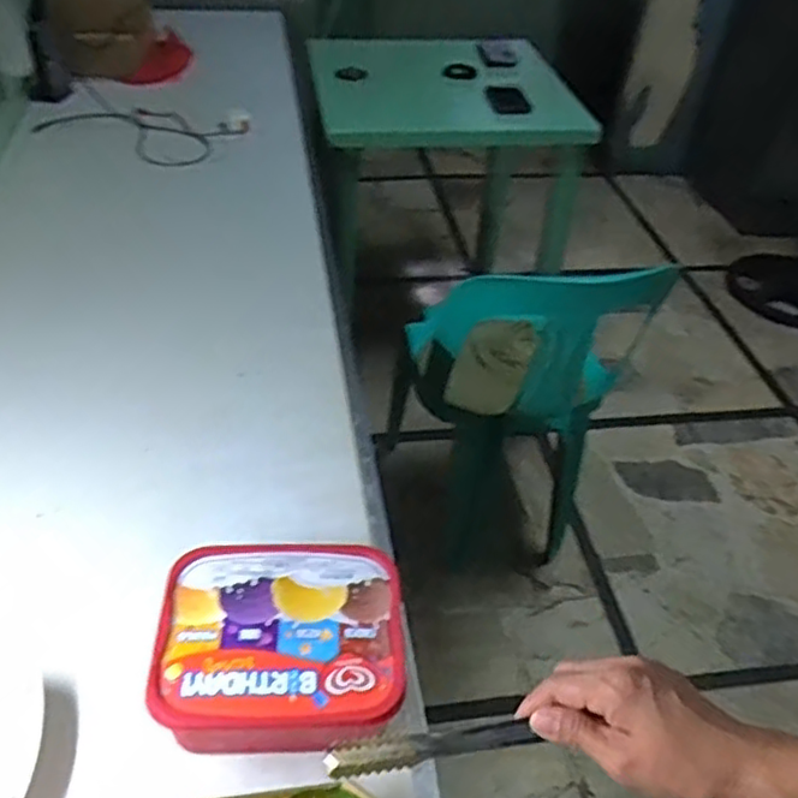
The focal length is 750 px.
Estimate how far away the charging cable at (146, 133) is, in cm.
148.7
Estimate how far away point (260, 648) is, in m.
0.597
